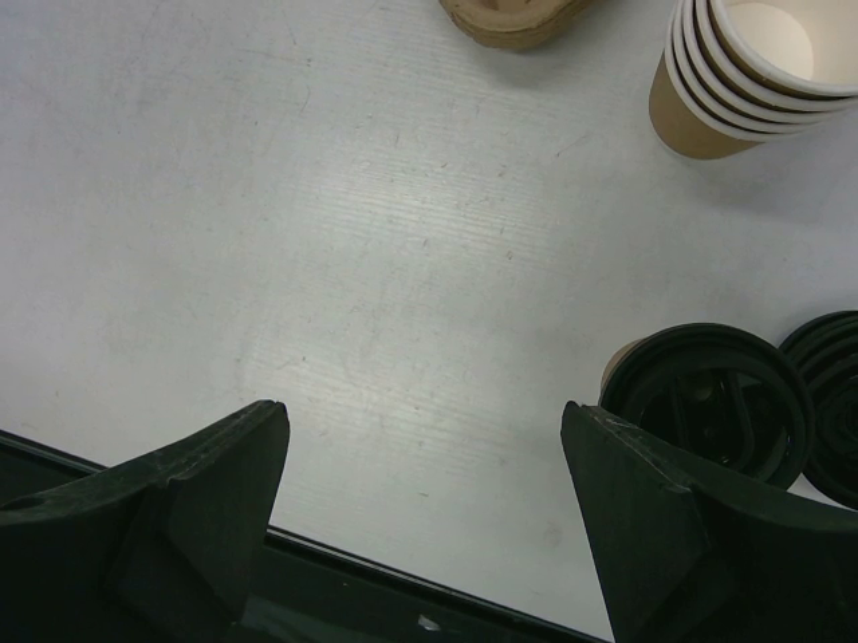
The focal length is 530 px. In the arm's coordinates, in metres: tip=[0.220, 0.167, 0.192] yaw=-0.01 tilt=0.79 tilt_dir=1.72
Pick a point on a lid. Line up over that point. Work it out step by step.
Lid: pixel (707, 387)
Going straight down, the gripper lands at: (470, 321)
Error right in the image ≈ 0.108 m
Error up in the image ≈ -0.016 m
Image right, in the arm's axes = (cos(yaw), sin(yaw)) = (cos(-0.01), sin(-0.01)) = (1.000, -0.010)
Image up, in the arm's axes = (-sin(yaw), cos(yaw)) = (0.010, 1.000)
Move = error right × image right + error up × image up = 0.108 × (1.000, -0.010) + (-0.016) × (0.010, 1.000) = (0.108, -0.017) m
Goal = tip + move = (0.220, 0.167) + (0.108, -0.017) = (0.328, 0.150) m
Distance to move = √(0.108² + (-0.017)²) = 0.109 m
Lined up before the move (within 0.02 m)? 0.109 ≥ 0.02, so no
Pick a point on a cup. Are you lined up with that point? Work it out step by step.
Cup: pixel (794, 46)
Going straight down, the gripper lands at: (470, 321)
Error right in the image ≈ 0.159 m
Error up in the image ≈ 0.140 m
Image right, in the arm's axes = (cos(yaw), sin(yaw)) = (cos(-0.01), sin(-0.01)) = (1.000, -0.010)
Image up, in the arm's axes = (-sin(yaw), cos(yaw)) = (0.010, 1.000)
Move = error right × image right + error up × image up = 0.159 × (1.000, -0.010) + 0.140 × (0.010, 1.000) = (0.160, 0.138) m
Goal = tip + move = (0.220, 0.167) + (0.160, 0.138) = (0.380, 0.305) m
Distance to move = √(0.160² + 0.138²) = 0.211 m
Lined up (within 0.02 m)? 0.211 ≥ 0.02, so no
